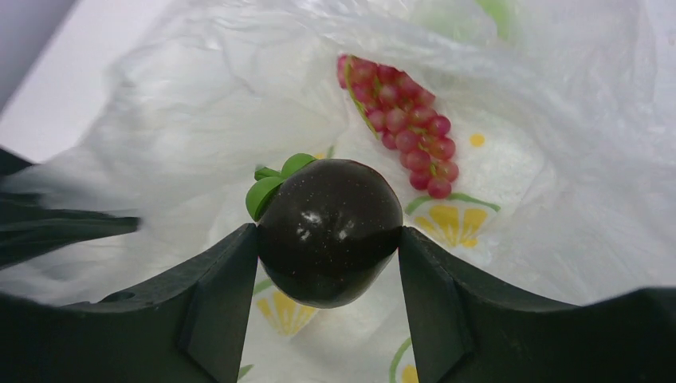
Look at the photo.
- What is the true 3D distance from the spot at pixel [597, 354] to the spot at pixel [72, 339] (millimetres)? Answer in JSON.
- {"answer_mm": 69}
- Please determine whether the spot at pixel [597, 354] is closer to the camera than the spot at pixel [464, 111]. Answer in JSON.
- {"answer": true}
- what depth is the spot at pixel [297, 313] at
[millimetres] Answer in JSON.
- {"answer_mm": 269}
- For this photo, is the spot at pixel [43, 98] or the spot at pixel [72, 339] closer to the camera? Answer in JSON.
- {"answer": "spot at pixel [72, 339]"}
- what is distance of the spot at pixel [416, 69] to the camera
[millimetres] Answer in JSON.
- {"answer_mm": 317}
